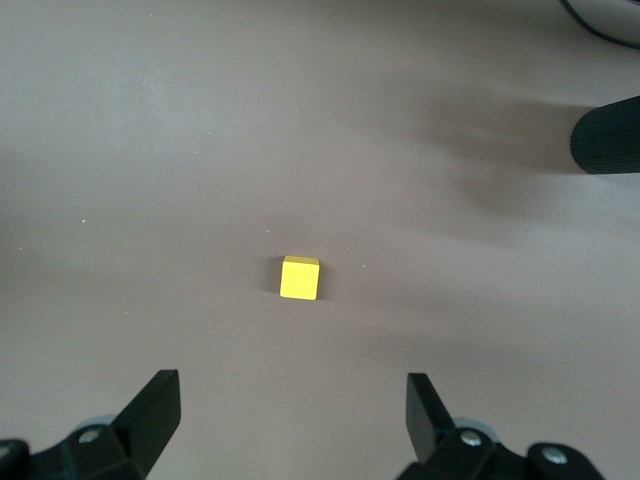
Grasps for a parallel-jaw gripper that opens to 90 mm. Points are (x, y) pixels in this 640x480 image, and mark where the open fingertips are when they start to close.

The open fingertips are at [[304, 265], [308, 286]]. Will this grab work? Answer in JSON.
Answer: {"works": false, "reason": "too_narrow"}

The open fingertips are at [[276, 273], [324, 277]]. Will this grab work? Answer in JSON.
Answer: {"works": true}

